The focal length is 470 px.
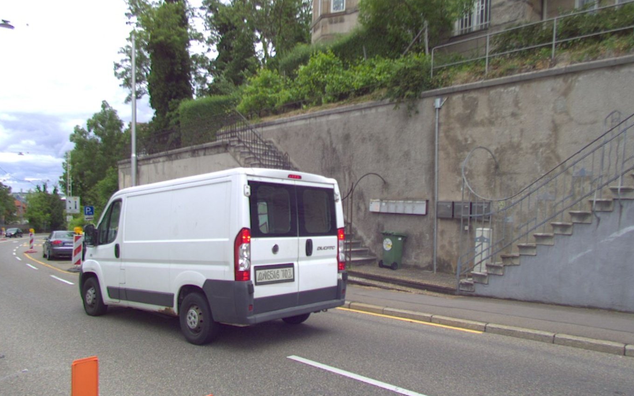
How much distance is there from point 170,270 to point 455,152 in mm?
7229

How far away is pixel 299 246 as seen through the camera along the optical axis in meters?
4.89

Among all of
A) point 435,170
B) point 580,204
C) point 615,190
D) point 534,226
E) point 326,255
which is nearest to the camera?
point 326,255

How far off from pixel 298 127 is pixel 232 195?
9.71 meters

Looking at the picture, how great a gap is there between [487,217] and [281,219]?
6.82m

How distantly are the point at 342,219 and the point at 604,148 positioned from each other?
544 cm

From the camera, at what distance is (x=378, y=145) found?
12.5 m

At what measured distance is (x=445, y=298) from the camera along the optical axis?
8.77 m

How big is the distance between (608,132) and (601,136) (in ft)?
0.45

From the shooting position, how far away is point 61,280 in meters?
12.4

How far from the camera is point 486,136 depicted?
10.3m

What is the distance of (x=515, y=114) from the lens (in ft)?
32.4

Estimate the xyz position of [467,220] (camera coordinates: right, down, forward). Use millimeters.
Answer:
(3030, 448, 9534)

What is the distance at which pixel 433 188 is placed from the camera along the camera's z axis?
11.2 metres

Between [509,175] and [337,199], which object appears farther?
[509,175]

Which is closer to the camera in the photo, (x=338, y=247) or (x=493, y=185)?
(x=338, y=247)

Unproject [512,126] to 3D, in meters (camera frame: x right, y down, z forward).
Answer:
(4.03, -1.44, 9.92)

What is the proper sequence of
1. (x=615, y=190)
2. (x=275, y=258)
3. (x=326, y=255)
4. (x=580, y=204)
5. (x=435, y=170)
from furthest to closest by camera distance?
1. (x=435, y=170)
2. (x=580, y=204)
3. (x=615, y=190)
4. (x=326, y=255)
5. (x=275, y=258)

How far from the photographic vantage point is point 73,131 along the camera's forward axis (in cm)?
2703

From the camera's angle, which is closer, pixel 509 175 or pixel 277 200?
pixel 277 200

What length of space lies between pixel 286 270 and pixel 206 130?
16.5 m

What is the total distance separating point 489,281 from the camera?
873cm

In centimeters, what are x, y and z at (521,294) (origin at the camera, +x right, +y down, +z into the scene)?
(358, 166, 829)
